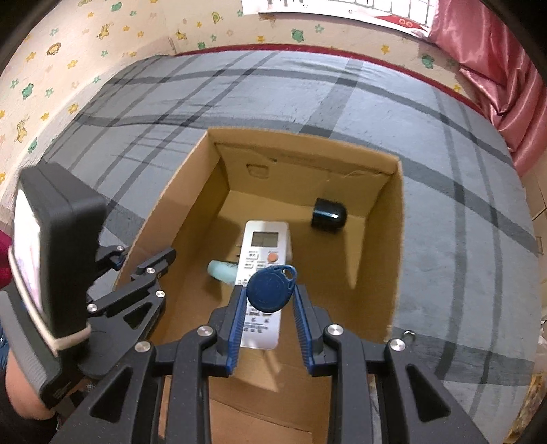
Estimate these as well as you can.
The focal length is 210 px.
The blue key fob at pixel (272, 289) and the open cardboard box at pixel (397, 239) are 4.0 inches apart.
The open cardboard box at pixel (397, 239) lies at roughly 5.6 inches from the camera.
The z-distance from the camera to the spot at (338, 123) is 14.3 inches.
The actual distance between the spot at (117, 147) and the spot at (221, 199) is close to 16.9 inches.
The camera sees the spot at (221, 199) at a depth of 11.4 inches.
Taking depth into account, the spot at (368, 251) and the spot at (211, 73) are 29.4 inches apart.
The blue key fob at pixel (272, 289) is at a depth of 5.1 inches.
